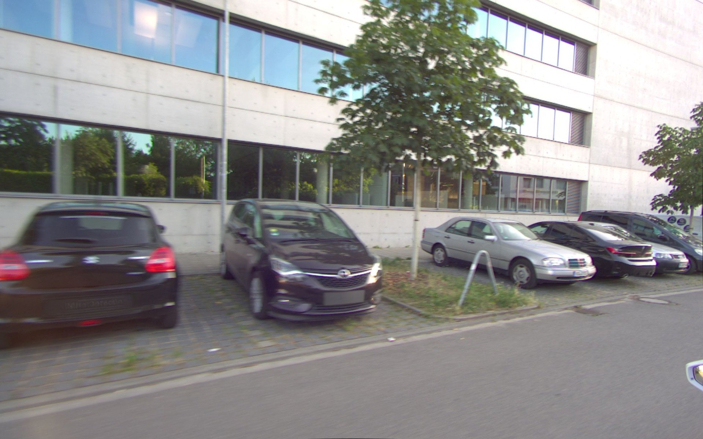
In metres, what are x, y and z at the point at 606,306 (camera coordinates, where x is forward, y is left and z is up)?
(6.61, -4.64, -1.49)

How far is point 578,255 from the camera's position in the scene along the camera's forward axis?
767 cm

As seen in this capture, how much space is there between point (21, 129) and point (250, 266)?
1391cm

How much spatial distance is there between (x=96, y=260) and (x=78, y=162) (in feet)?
69.9

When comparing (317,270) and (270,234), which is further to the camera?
(270,234)

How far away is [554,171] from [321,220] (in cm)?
1571

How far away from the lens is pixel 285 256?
4679mm

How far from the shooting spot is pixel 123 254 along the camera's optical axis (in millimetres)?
3823

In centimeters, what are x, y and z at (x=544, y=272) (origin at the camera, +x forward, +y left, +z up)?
(741, -391, -100)

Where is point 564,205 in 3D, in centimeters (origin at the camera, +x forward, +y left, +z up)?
(1942, -1134, 88)

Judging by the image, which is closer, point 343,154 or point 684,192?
point 343,154

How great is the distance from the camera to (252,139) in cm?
1091

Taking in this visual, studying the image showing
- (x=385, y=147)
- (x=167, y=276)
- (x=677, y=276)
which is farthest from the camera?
(x=677, y=276)

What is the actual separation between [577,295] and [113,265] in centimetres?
797

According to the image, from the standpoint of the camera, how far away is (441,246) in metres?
10.2

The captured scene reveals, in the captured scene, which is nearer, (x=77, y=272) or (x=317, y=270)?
(x=77, y=272)

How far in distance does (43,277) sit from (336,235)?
3.90 m

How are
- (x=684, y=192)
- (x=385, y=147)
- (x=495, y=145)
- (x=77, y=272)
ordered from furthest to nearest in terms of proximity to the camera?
(x=684, y=192)
(x=385, y=147)
(x=495, y=145)
(x=77, y=272)

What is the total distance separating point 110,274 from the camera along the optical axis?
3.79 meters

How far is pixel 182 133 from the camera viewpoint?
10.2 meters

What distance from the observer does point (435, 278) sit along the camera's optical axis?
24.3 ft

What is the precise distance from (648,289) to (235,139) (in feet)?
37.4

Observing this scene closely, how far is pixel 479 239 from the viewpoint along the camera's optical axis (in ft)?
29.3
